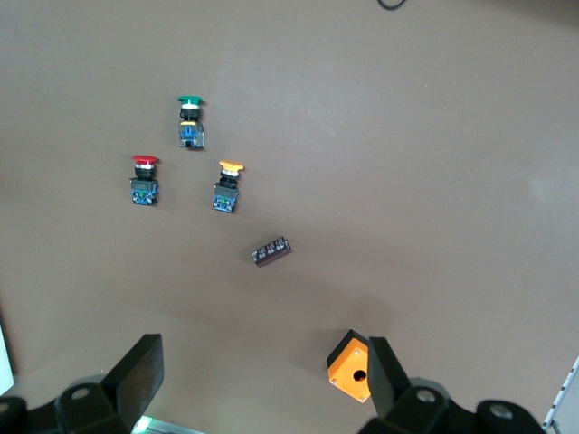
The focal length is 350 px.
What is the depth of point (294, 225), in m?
0.595
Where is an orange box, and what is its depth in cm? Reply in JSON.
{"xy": [353, 367], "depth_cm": 56.5}
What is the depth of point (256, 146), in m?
0.573
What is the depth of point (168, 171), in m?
0.583
